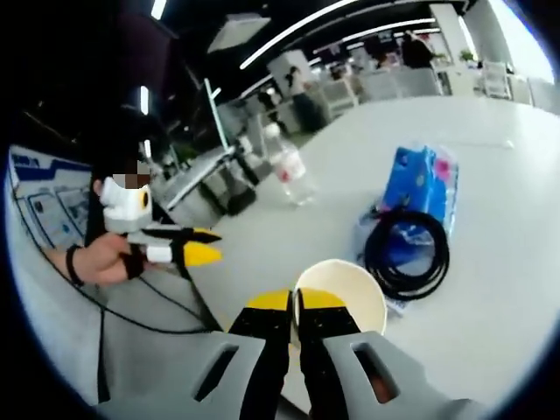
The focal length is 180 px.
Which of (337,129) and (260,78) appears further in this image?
(260,78)

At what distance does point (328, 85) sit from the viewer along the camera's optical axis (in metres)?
2.31

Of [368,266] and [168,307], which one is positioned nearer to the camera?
[368,266]

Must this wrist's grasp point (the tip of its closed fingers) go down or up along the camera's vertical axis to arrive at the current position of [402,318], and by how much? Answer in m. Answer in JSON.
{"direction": "down", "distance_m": 0.064}

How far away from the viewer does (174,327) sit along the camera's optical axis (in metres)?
0.22

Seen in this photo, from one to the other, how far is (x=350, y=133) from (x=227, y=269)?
0.59m

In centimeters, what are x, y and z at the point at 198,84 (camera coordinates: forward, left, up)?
(51.5, 33.4, 44.3)

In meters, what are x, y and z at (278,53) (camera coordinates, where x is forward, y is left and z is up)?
(2.949, 0.220, 3.191)

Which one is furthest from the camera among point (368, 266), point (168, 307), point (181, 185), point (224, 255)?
point (181, 185)

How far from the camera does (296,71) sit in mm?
2829

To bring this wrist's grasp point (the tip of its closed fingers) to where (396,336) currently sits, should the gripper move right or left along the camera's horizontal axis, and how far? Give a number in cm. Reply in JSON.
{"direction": "right", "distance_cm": 9.8}

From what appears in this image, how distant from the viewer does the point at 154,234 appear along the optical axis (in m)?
0.23

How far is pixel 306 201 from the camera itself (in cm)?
39.2

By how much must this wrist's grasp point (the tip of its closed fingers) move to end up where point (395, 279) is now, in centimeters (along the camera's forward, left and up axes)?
(3.7, -10.3, -2.5)

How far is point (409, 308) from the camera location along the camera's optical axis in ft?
0.47

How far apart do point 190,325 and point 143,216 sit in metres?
0.20

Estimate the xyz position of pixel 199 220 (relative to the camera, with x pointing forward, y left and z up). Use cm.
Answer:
(161.8, 85.7, -14.2)

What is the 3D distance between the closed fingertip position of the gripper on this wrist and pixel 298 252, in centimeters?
16.5

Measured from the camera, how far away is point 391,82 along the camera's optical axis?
78.0 centimetres

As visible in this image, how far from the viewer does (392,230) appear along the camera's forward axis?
0.20m

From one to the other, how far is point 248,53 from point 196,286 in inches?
174.83

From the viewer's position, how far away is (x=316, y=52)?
104.63 inches

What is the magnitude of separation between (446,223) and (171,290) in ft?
1.60

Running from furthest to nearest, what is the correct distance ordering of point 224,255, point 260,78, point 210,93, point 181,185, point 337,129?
point 260,78 → point 337,129 → point 181,185 → point 210,93 → point 224,255

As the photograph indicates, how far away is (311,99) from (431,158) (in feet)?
11.70

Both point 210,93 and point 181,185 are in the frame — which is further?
point 181,185

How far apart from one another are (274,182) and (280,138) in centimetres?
23.1
